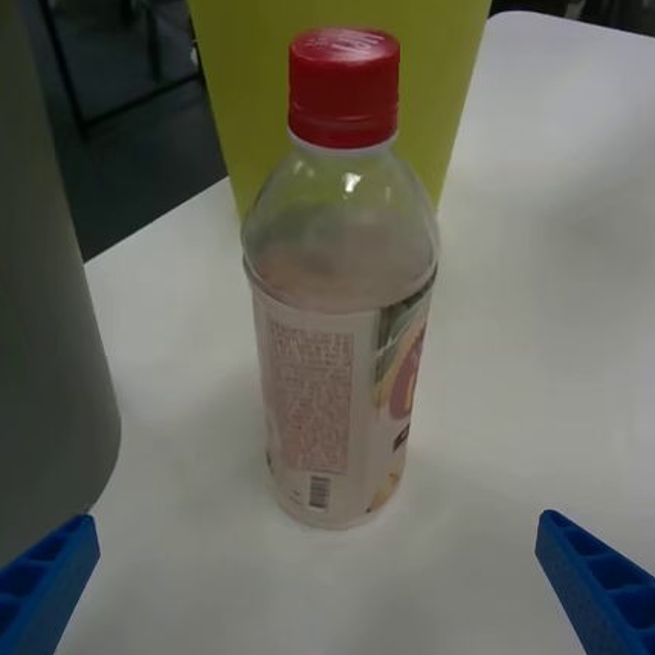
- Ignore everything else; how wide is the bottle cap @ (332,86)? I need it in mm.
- It's about 29 millimetres across.
